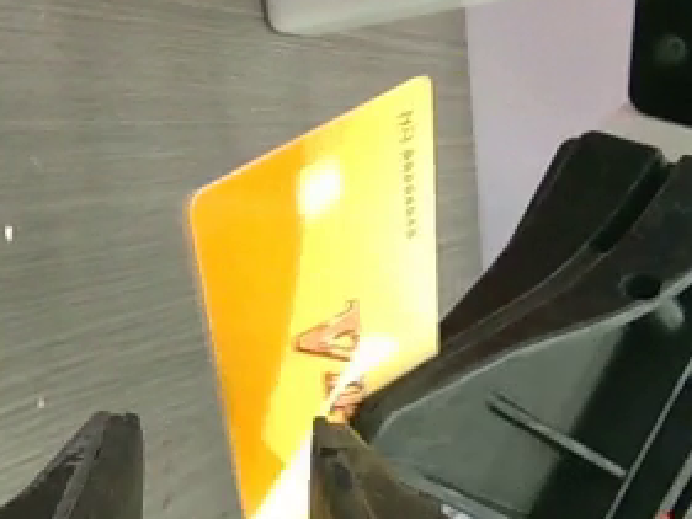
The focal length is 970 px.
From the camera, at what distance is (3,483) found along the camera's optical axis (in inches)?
12.48

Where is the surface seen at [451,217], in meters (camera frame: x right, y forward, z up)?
(0.077, 0.735, 0.030)

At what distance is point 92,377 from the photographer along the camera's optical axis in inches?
14.22

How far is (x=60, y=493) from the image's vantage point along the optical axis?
4.08 inches

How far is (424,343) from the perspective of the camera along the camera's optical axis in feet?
0.634

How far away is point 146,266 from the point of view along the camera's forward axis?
39.6 centimetres

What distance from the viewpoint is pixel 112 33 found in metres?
0.385

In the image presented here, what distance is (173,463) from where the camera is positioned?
40.6 cm

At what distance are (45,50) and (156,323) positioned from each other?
0.120 m

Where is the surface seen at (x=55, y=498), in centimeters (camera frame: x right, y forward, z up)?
(-3.2, 10.2, -2.6)

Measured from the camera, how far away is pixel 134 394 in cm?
38.4

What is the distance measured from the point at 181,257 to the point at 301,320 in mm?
264

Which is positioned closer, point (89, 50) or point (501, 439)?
point (501, 439)

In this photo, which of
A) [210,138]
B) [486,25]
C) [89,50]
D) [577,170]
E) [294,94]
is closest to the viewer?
[577,170]

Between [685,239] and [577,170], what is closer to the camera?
[685,239]

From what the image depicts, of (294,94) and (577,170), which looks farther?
(294,94)

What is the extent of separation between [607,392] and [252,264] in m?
0.118

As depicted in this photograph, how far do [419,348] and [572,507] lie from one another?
6.7cm

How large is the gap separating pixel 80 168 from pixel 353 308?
0.221 m

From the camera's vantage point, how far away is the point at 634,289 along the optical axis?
226 millimetres

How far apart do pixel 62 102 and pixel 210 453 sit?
17.1cm

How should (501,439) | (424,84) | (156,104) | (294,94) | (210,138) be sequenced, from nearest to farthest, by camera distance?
(424,84)
(501,439)
(156,104)
(210,138)
(294,94)

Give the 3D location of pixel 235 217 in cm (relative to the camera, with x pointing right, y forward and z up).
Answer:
(-1.7, 14.5, 0.6)
